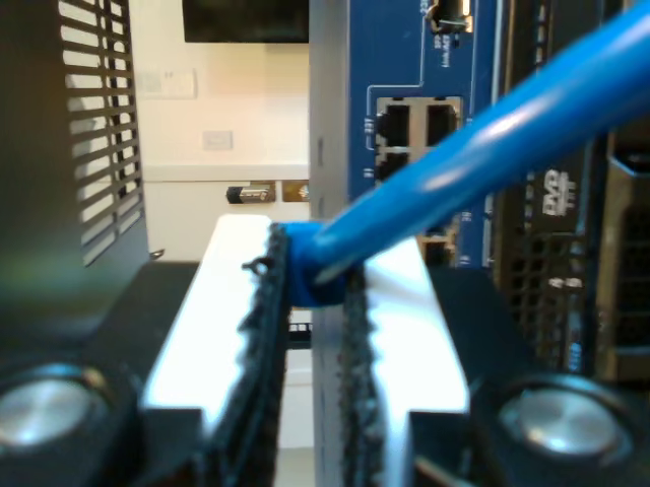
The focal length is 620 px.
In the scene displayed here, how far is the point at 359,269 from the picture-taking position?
0.094 meters

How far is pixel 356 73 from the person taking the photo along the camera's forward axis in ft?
0.611

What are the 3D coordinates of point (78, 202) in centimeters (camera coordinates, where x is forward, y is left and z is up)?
(39.8, 16.2, 2.5)

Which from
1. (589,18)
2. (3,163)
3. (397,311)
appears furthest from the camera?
(3,163)

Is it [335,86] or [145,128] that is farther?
[145,128]

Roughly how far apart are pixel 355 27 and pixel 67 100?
0.262 m

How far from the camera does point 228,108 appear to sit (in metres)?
2.541

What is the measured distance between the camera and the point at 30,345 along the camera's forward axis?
0.321 m

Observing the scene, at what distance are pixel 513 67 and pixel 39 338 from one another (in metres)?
0.277

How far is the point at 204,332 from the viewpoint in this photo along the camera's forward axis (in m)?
0.077

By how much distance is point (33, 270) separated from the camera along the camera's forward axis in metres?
0.326

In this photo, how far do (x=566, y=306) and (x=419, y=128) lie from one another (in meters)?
0.075

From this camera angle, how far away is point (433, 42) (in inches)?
7.32

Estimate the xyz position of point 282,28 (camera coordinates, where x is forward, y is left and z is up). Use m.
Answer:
(2.458, 0.196, 0.842)

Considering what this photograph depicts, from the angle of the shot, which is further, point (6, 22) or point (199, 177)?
point (199, 177)

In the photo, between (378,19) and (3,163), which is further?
(3,163)

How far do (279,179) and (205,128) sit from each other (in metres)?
0.365

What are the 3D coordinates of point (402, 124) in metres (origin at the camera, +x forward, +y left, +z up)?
(0.191, -0.022, 0.036)

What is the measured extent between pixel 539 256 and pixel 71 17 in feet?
1.098

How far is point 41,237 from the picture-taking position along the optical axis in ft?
1.108

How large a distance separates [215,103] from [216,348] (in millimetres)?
2572

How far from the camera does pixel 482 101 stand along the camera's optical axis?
19.3 centimetres

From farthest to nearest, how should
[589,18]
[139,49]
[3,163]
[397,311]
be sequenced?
[139,49] → [3,163] → [589,18] → [397,311]
